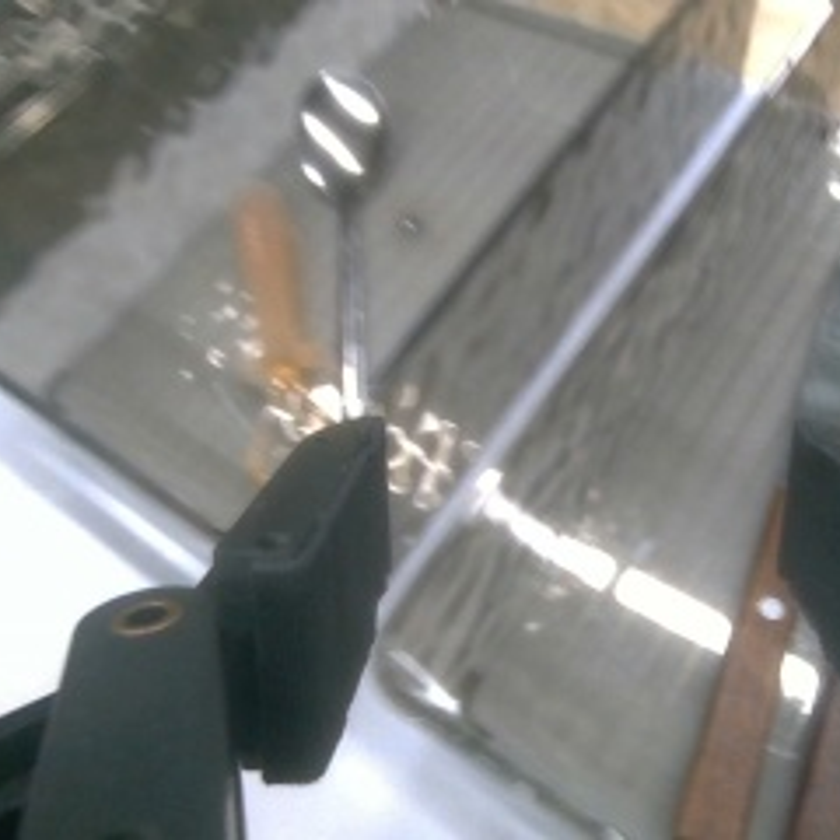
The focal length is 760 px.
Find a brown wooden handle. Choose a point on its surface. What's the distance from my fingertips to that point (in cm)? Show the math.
Where the fingertips would meet: at (577, 465), depth ≈ 11.2 cm
Brown wooden handle: at (715, 803), depth ≈ 18.5 cm
Ahead = object depth - fingertip depth = 18.5 - 11.2 = 7.3 cm
Right of the fingertips ≈ 4.0 cm
Down from the fingertips ≈ 8.7 cm
Total distance = sqrt(ahead^2 + right^2 + down^2) = sqrt(7.3^2 + 4.0^2 + 8.7^2) = 12.0 cm
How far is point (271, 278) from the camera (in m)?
0.273
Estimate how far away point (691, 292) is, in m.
0.221
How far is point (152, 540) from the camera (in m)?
0.241
